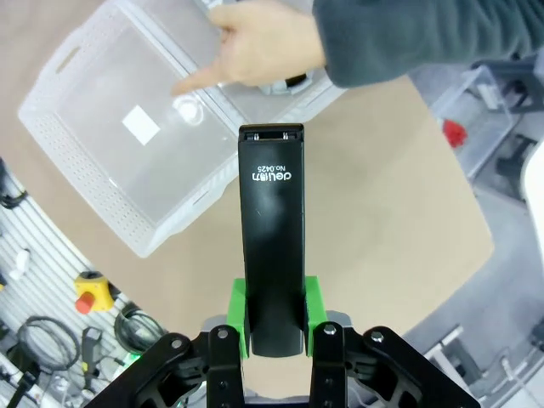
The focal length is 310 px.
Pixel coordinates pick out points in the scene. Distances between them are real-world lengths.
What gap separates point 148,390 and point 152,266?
16.99 inches

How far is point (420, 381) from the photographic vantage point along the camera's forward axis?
0.08m

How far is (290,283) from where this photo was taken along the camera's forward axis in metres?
0.13

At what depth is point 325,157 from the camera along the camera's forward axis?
0.45 meters

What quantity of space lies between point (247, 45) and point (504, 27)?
0.809 feet

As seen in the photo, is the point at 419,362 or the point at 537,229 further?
the point at 537,229

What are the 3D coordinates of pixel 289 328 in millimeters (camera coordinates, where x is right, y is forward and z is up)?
(7, 134, -55)

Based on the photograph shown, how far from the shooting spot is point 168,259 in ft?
1.56

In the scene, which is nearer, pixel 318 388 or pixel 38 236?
pixel 318 388

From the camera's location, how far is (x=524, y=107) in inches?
46.59

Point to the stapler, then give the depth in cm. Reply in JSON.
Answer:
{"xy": [272, 256], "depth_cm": 12.5}

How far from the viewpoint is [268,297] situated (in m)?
0.13

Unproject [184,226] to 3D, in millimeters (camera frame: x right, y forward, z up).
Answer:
(-114, 385, -23)

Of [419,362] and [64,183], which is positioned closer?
[419,362]

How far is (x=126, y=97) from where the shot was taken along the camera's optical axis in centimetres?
39.2

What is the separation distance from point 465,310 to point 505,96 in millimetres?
1389

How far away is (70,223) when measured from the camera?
17.30 inches

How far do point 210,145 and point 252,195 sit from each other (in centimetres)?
33.0
